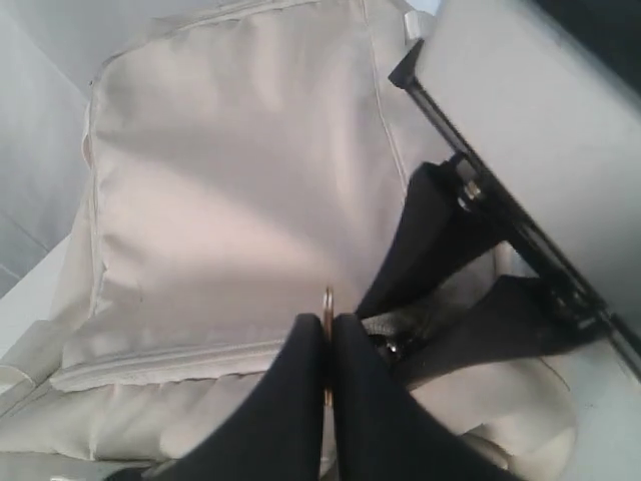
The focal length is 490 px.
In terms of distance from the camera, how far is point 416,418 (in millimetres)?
74

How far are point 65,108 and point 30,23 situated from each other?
0.104 m

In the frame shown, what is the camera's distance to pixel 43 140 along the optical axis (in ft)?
2.028

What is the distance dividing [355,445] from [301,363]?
0.025 m

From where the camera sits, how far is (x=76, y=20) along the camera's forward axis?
569 millimetres

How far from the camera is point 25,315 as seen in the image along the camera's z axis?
21.25 inches

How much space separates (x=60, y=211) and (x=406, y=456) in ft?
2.332

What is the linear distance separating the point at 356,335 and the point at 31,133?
630 millimetres

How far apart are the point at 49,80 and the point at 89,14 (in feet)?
0.301

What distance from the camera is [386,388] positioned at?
83 millimetres

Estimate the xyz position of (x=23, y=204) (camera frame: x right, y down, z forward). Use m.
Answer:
(-0.381, -0.017, 0.643)

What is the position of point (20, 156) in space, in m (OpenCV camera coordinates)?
(-0.367, -0.075, 0.612)

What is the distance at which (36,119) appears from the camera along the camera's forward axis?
0.602 m

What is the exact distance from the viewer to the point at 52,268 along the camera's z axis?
581mm

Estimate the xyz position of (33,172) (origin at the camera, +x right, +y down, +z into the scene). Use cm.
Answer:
(-36.1, -5.7, 63.0)

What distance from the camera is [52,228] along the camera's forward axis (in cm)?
68.0

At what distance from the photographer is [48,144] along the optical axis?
0.624 m
